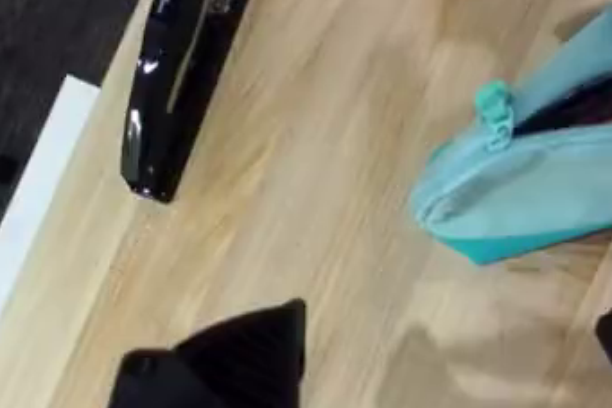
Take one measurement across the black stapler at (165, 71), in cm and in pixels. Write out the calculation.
True size: about 6.0 cm
Endpoints: (137, 62), (212, 87)
Apparent size = sqrt((212 - 137)^2 + (87 - 62)^2) = 79 px
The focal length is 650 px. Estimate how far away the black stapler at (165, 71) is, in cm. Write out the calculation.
Distance = focal length * true size / apparent size = 650 * 6.0 / 79 = 49.4 cm
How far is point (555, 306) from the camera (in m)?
0.375
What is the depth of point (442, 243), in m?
0.407
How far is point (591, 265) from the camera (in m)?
0.370
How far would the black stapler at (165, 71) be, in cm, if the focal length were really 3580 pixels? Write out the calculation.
Distance = focal length * true size / apparent size = 3580 * 6.0 / 79 = 271.9 cm
